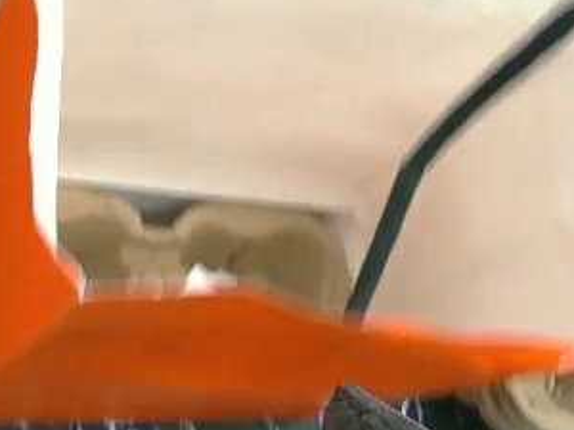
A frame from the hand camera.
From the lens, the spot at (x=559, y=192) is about 326 millimeters away.
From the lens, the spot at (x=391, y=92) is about 347 millimeters away.
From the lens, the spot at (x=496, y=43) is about 319 millimeters away.
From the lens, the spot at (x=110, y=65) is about 292 millimeters away.
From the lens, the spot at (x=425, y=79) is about 338 millimeters away.
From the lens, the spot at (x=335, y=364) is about 206 millimeters away.
